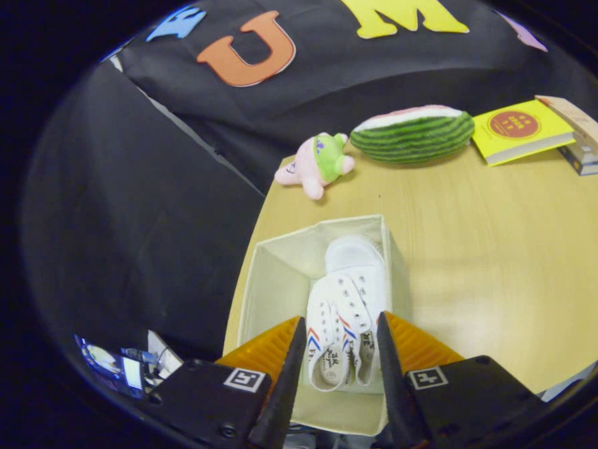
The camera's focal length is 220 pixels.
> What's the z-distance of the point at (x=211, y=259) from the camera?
91.4 cm
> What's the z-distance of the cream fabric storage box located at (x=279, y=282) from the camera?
31.6 cm
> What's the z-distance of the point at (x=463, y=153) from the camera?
37.6 cm
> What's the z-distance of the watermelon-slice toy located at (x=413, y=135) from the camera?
35.0 cm
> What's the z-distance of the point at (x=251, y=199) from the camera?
99.7 cm
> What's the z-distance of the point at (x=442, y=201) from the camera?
34.6 cm
